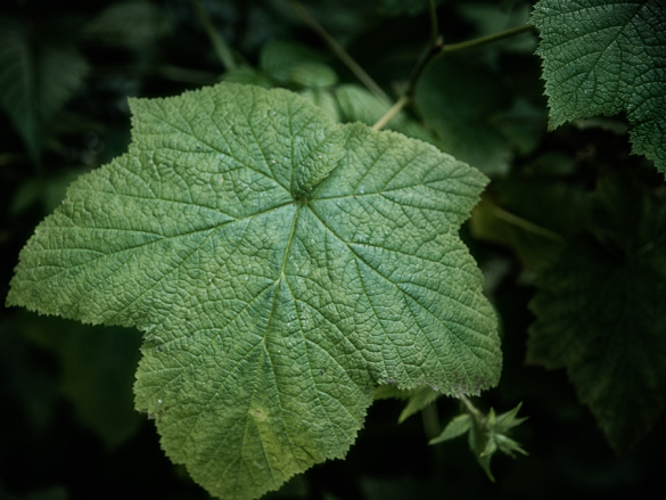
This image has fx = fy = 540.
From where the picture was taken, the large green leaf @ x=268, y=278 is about 0.197 metres away.
